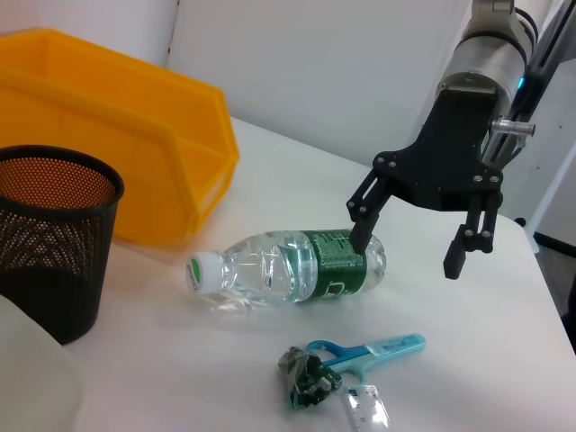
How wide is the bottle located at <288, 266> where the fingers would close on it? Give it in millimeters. approx. 59 mm
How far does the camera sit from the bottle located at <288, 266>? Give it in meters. approx. 0.432 m
